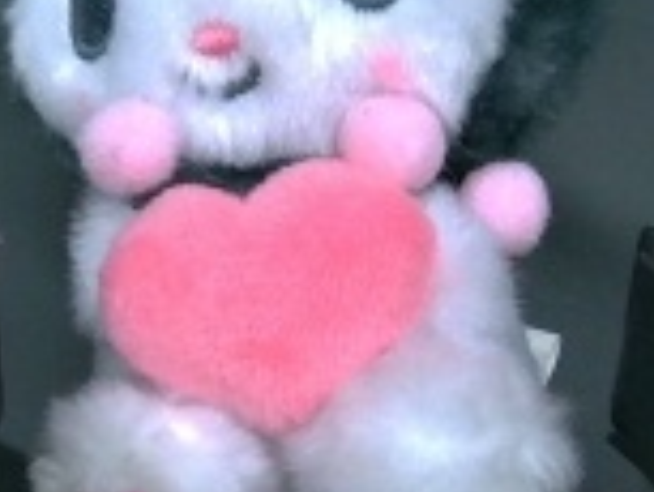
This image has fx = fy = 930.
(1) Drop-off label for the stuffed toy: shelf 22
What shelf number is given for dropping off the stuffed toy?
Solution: Shelf 22
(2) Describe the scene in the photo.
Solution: A fluffy white plush toy with a pink nose fills most of the view, with a pink heart on its front and pink pom-poms around its neck. The background is dark grey, and part of a black object shows at the right edge. The top of the toy's head is out of view.
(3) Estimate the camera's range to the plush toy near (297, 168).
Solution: 9.1 cm
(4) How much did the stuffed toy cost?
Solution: Can't tell from the photo
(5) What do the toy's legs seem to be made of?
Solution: Soft, fluffy fabric
